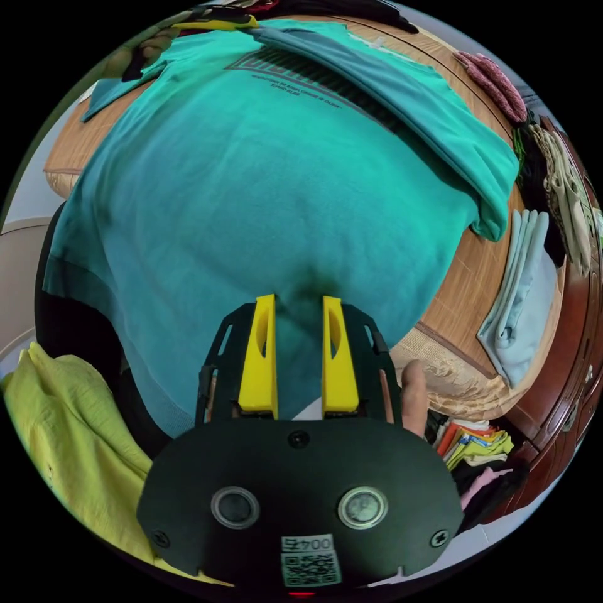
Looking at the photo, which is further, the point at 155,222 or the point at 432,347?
the point at 432,347

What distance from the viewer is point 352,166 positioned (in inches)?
7.25

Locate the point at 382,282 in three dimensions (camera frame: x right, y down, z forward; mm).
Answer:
(111, -30, 218)

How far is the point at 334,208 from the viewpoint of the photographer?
0.196 metres

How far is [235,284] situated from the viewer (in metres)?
0.211

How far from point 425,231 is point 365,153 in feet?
0.464

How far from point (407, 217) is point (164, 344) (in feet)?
1.337

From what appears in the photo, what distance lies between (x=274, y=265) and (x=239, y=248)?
48 mm

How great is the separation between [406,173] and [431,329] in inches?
10.20

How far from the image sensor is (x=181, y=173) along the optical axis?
6.64 inches

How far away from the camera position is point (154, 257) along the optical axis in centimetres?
19.5

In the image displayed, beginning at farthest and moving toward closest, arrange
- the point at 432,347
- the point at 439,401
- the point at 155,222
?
the point at 439,401, the point at 432,347, the point at 155,222

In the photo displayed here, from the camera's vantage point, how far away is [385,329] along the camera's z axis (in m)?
0.233

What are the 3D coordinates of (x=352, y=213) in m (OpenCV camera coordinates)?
(0.066, -0.115, 0.198)

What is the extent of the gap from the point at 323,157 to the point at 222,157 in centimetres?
13.5

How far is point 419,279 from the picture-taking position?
8.46 inches

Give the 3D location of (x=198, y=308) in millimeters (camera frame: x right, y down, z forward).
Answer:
(-139, 6, 214)

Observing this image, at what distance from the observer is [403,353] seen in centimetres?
26.9

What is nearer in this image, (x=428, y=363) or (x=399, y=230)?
(x=399, y=230)

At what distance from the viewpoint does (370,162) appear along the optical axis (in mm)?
183

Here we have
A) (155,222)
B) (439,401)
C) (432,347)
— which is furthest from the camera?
(439,401)

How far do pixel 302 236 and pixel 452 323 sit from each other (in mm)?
314
